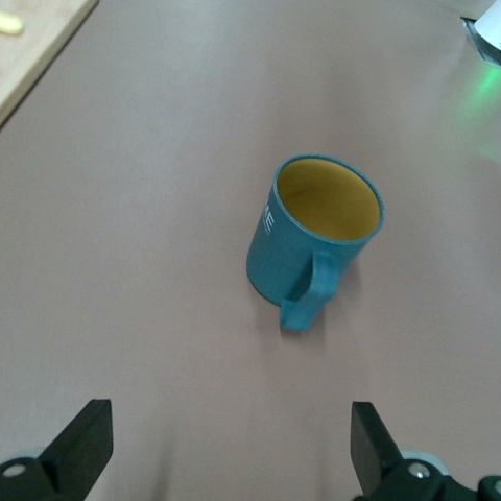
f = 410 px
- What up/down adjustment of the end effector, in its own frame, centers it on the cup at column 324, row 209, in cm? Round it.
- Move 8cm up.
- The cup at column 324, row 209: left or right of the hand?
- The answer is right.
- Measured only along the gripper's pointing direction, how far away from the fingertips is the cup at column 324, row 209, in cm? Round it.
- Approx. 16cm.
